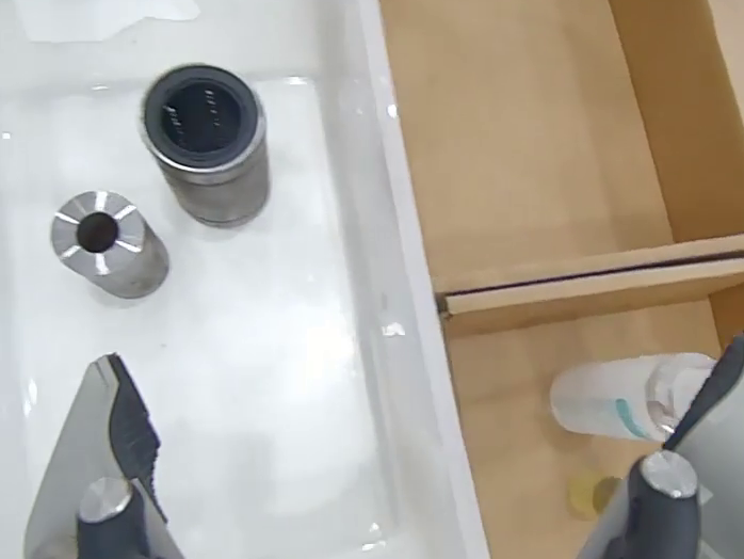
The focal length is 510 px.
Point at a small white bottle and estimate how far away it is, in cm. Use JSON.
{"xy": [612, 405], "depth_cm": 23.3}
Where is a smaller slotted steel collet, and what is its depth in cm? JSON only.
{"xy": [103, 242], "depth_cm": 22.3}
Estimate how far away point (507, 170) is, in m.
0.31
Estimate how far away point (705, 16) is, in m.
0.28
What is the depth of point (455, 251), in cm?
29.5
